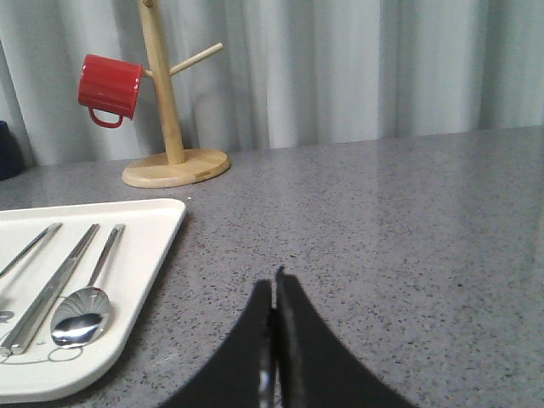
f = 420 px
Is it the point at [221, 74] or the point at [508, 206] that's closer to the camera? point at [508, 206]
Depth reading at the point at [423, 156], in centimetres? 56.8
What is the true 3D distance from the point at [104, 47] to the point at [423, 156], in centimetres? 48.7
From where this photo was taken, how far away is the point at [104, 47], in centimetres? 62.6
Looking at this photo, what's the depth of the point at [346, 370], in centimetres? 7.0
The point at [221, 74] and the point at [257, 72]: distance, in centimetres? 5.6
